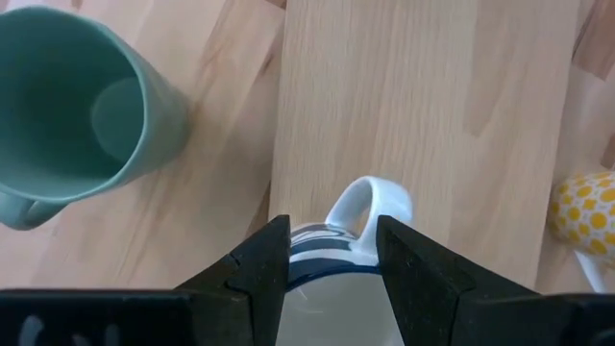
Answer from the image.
Q: If the image were mirrored left-to-right, which side would the teal-green mug seen at (94, 111) be on relative to the white handle seen at (588, 264), left or right?
1. left 2. right
A: 2
Q: In a Ken Burns effect going from the white handle seen at (588, 264) to the teal-green mug seen at (94, 111), does the view drift left or right?
1. right 2. left
A: 2
